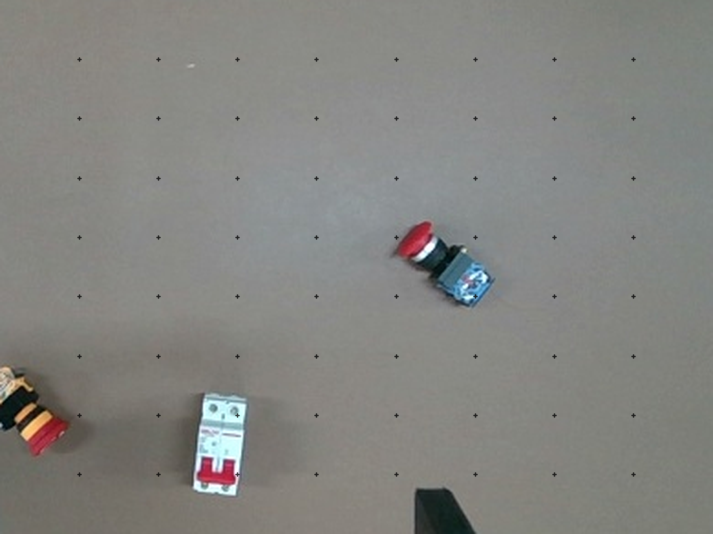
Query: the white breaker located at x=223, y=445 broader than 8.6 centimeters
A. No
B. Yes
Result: A
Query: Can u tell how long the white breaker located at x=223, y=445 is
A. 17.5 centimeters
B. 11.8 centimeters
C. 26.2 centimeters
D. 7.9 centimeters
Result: D
